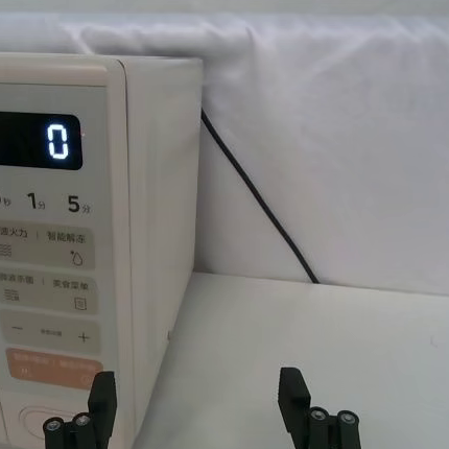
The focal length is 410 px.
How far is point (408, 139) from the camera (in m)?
0.411
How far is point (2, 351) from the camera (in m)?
0.228
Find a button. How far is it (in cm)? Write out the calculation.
Location: (28, 329)
Edges: (1, 325), (100, 338)
Span in pixels = sqrt((100 - 1)^2 + (338 - 325)^2) = 100 px
Real span: about 5.5 cm
Depth = focal length * real span / span in pixels = 410 * 5.5 / 100 = 22.6 cm
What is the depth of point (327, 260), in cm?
49.0
